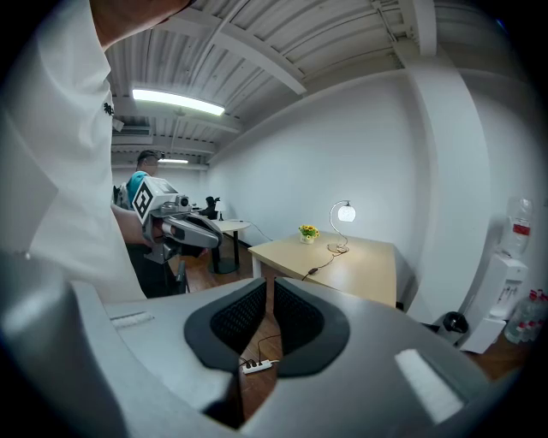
Measured from the camera, point (318, 216) is 1.62 m away.
Measured point to point, point (318, 216) and point (333, 241) are 0.50 m apart.
Point (386, 281) appears at a camera distance of 0.50 m.
The camera depth at point (230, 242) is 3.13 m.
From the viewpoint of this photo, point (333, 241) is 1.17 m away.
Along the camera's viewing axis, point (248, 232) is 2.80 m out.
